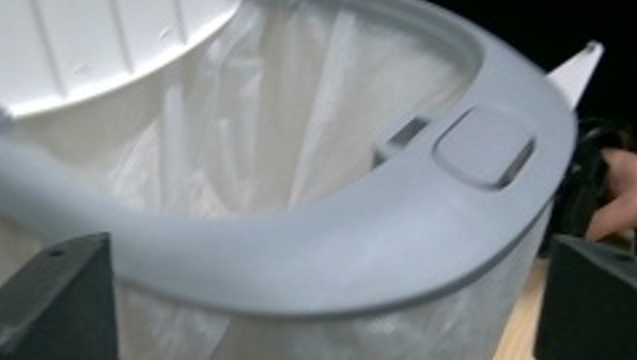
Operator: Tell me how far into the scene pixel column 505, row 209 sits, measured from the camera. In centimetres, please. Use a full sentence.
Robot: Seen from the camera, pixel column 505, row 209 lies at a depth of 15.1 cm.
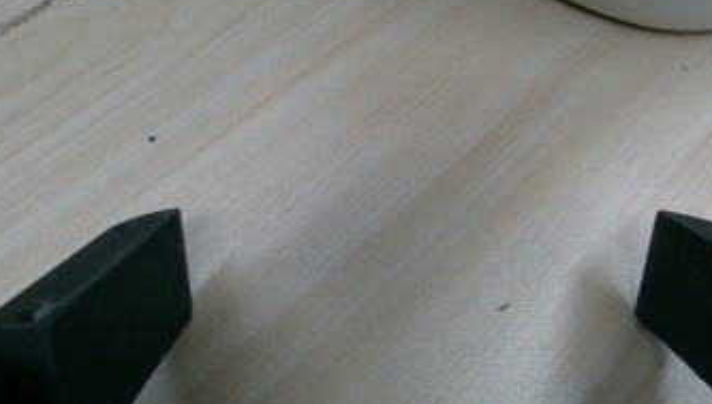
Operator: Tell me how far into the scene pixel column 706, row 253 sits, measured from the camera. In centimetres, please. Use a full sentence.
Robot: Seen from the camera, pixel column 706, row 253 lies at a depth of 7.1 cm.
